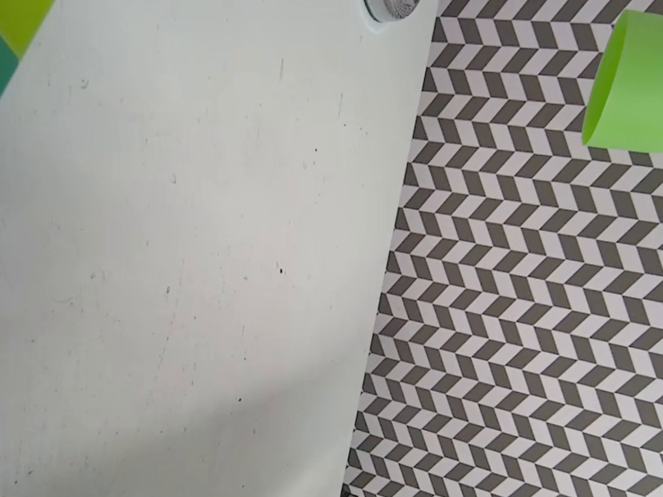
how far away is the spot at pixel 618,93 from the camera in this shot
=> about 41.0 centimeters
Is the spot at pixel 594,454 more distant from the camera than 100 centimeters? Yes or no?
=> no
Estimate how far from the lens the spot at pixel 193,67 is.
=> about 25.9 centimeters
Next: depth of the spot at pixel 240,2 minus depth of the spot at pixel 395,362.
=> about -40.7 centimeters
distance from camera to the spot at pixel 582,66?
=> about 64.4 centimeters
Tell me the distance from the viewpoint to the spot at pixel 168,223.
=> about 25.5 centimeters
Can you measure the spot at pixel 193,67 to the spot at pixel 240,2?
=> about 4.8 centimeters
